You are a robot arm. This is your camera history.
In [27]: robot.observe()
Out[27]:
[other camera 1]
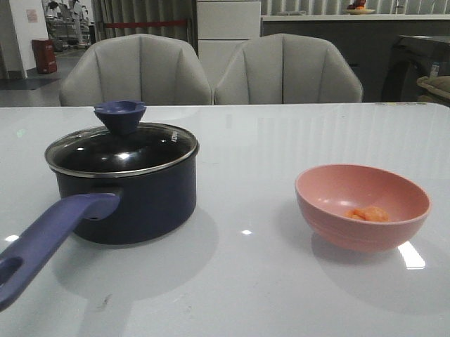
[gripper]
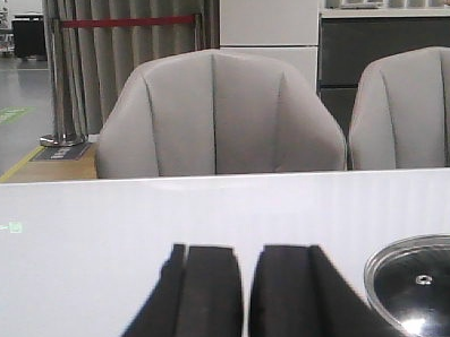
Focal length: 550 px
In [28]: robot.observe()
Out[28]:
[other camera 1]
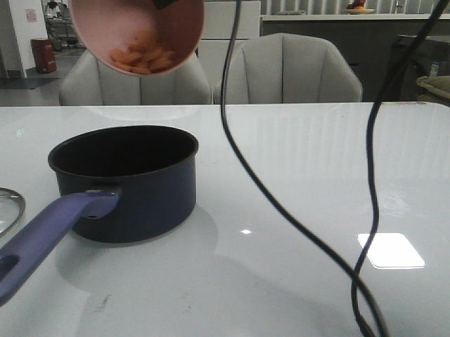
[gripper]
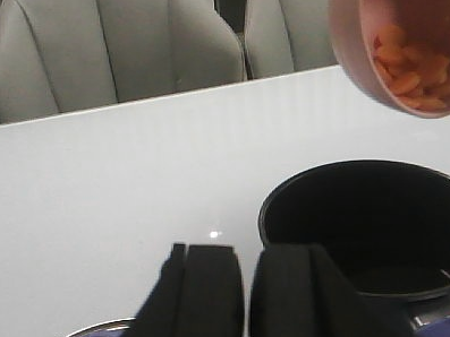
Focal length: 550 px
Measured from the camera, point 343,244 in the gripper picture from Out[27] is 25.2 inches away.
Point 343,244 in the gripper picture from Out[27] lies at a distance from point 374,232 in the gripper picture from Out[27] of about 2.2 inches.
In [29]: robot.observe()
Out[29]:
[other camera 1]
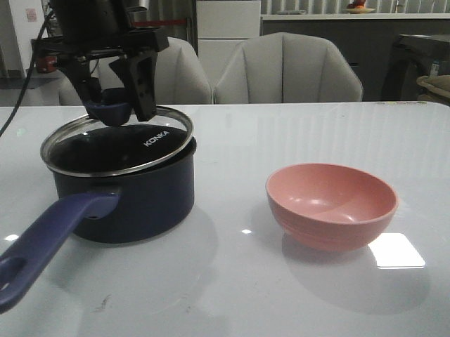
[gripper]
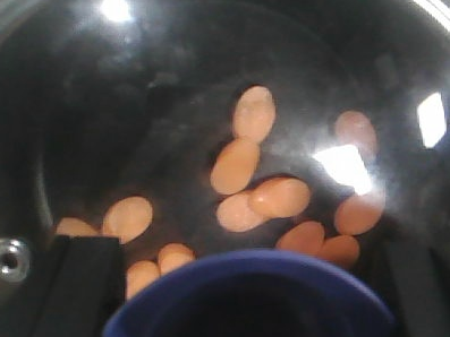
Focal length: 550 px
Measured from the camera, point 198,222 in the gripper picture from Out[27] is 28.1 inches away.
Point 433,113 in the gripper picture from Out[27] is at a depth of 47.3 inches.
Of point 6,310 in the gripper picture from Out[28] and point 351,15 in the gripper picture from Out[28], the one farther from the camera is point 6,310 in the gripper picture from Out[28].
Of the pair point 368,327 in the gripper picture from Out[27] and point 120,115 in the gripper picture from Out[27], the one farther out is point 120,115 in the gripper picture from Out[27].
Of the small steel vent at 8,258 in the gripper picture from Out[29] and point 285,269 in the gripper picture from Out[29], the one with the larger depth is the small steel vent at 8,258 in the gripper picture from Out[29].
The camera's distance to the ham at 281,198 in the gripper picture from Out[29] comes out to 9.4 inches.
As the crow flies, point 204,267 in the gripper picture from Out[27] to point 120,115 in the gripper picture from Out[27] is 39.4 inches.
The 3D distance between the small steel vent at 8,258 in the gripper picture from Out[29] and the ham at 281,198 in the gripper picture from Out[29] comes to 4.3 inches.
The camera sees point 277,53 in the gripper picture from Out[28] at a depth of 45.4 inches.
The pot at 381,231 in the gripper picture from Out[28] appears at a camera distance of 19.1 inches.
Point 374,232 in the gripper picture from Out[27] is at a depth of 26.5 inches.
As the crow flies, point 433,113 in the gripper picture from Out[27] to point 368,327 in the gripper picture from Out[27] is 47.6 inches.
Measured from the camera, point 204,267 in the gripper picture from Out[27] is 4.1 inches away.
